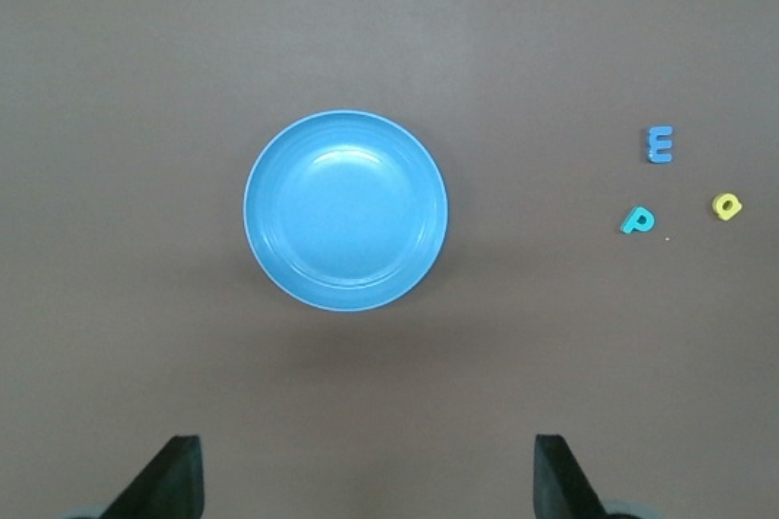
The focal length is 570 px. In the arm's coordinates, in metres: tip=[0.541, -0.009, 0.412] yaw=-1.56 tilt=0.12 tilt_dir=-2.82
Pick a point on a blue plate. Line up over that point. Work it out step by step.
Blue plate: at (346, 211)
Going straight down, the gripper lands at: (379, 213)
Offset right in the image ≈ -0.033 m
Offset up in the image ≈ 0.002 m
Image right, in the arm's axes = (cos(yaw), sin(yaw)) = (cos(-1.56), sin(-1.56)) = (0.011, -1.000)
Image up, in the arm's axes = (-sin(yaw), cos(yaw)) = (1.000, 0.011)
Move = offset right * image right + offset up * image up = -0.033 * (0.011, -1.000) + 0.002 * (1.000, 0.011) = (0.002, 0.033) m
Goal = tip + move = (0.541, -0.009) + (0.002, 0.033) = (0.543, 0.024) m
Distance to move = sqrt(0.002^2 + 0.033^2) = 0.033 m
Lined up already (within 0.02 m)? 0.033 >= 0.02, so no
